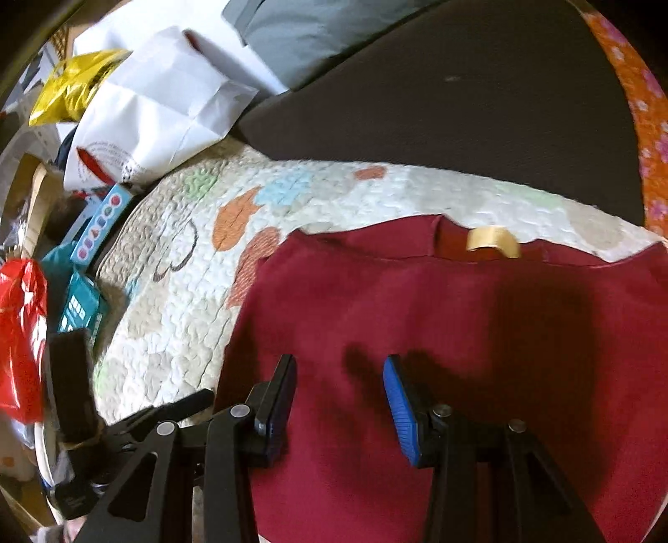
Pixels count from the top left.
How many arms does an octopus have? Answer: Eight arms
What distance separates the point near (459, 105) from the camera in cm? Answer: 18.5
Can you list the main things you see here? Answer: Red cloth, quilted fabric, dark cushion, packets, gripper jaws
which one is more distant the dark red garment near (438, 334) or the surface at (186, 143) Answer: surface at (186, 143)
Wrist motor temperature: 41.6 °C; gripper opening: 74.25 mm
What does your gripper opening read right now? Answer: 74.25 mm
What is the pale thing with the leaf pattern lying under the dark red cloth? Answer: A quilted cover
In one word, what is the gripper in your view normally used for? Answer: Grasping
